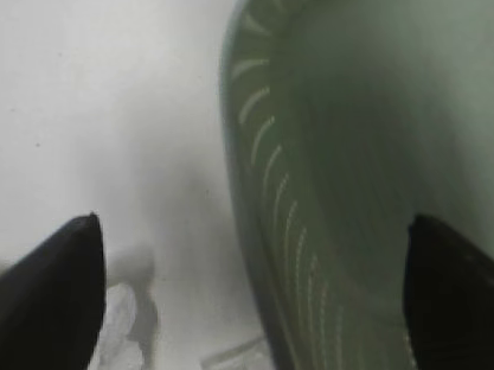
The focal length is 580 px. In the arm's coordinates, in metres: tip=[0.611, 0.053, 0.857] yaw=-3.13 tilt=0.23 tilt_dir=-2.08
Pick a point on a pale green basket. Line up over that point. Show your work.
Pale green basket: at (422, 63)
Where the gripper would land: (225, 167)
Error right in the image: about 0.062 m
Error up in the image: about 0.035 m
Image right, in the arm's axes = (cos(yaw), sin(yaw)) = (cos(-3.13), sin(-3.13)) = (-1.000, -0.012)
Image up, in the arm's axes = (-sin(yaw), cos(yaw)) = (0.012, -1.000)
Move = error right * image right + error up * image up = 0.062 * (-1.000, -0.012) + 0.035 * (0.012, -1.000) = (-0.062, -0.036) m
Target = tip + move = (0.611, 0.053) + (-0.062, -0.036) = (0.549, 0.017) m
Length of the move = sqrt((-0.062)^2 + (-0.036)^2) = 0.072 m
Lined up before moving (within 0.02 m)? 0.072 >= 0.02, so no
